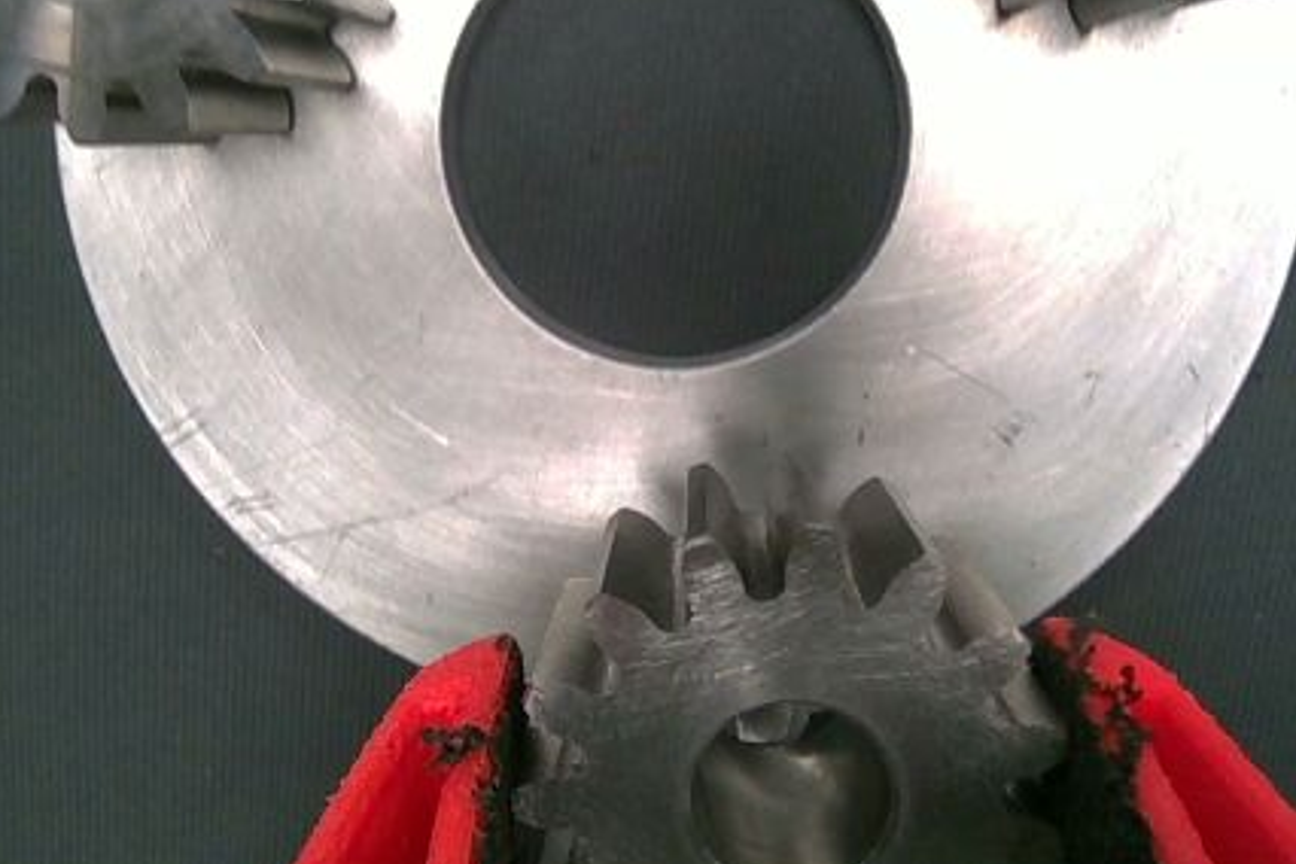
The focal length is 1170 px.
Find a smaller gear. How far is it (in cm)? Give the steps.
Pixel: (798, 670)
Edges: (535, 739), (1017, 782)
Apparent size = √((1017 − 535)² + (782 − 739)²) = 484 px
True size ≈ 3.5 cm
Depth = focal length × true size / apparent size = 1170 × 3.5 / 484 = 8.5 cm
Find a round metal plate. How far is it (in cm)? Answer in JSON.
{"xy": [1041, 345], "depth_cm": 13.0}
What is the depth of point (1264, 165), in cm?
12.5
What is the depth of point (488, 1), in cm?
12.6
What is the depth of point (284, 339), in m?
0.13
